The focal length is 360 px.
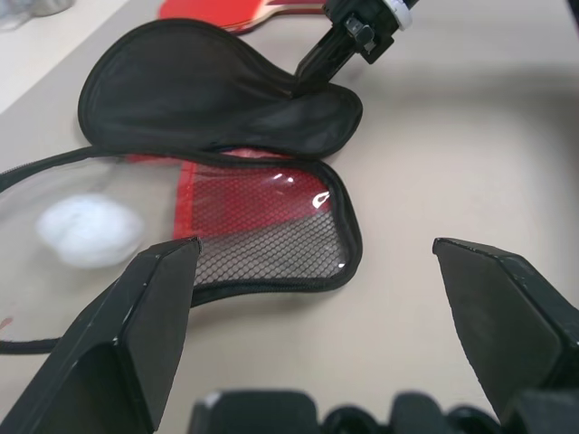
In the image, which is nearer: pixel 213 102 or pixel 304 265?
pixel 304 265

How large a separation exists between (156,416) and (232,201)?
15.7 centimetres

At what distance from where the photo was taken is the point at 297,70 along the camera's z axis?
29.9 centimetres

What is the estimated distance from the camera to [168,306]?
0.076 m

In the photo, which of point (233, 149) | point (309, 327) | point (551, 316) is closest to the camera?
point (551, 316)

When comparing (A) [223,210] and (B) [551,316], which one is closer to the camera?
(B) [551,316]

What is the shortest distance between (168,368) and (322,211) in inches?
6.11

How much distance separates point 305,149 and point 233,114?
76 millimetres

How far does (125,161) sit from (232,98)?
99 mm

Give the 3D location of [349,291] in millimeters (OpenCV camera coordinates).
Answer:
(33, 39, 192)

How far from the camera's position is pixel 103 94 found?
0.269 meters

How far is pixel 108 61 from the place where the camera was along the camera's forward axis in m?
0.269

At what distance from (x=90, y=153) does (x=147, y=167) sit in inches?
1.69

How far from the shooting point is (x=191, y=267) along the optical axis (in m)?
0.096

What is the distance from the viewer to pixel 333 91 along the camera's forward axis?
0.961ft

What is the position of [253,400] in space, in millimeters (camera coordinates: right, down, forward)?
(-5, 28, 55)

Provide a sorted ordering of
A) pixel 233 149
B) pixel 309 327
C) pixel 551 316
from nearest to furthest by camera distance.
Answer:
pixel 551 316 → pixel 309 327 → pixel 233 149

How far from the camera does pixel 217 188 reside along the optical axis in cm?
22.4

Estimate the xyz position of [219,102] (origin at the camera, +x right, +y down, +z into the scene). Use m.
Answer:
(-0.056, -0.094, 0.289)

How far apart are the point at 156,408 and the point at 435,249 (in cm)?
8.4

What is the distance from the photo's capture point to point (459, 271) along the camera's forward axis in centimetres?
9.1

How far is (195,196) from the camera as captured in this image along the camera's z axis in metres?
0.217
